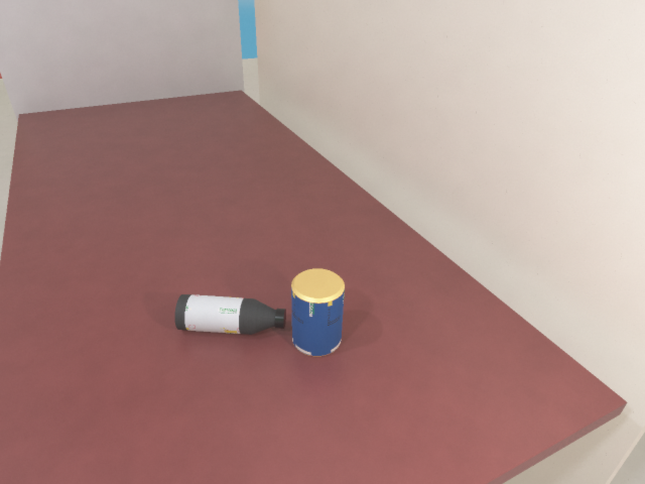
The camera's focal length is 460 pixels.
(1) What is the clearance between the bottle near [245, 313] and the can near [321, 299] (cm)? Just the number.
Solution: 1.3
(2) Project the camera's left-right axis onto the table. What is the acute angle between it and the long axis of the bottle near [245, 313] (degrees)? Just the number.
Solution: 4
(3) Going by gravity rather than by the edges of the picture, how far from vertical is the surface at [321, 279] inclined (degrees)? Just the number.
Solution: 90
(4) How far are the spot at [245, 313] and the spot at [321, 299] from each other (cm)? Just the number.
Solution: 13.1
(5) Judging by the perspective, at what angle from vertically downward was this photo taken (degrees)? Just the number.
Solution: 56
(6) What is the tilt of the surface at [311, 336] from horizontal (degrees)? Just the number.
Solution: 90
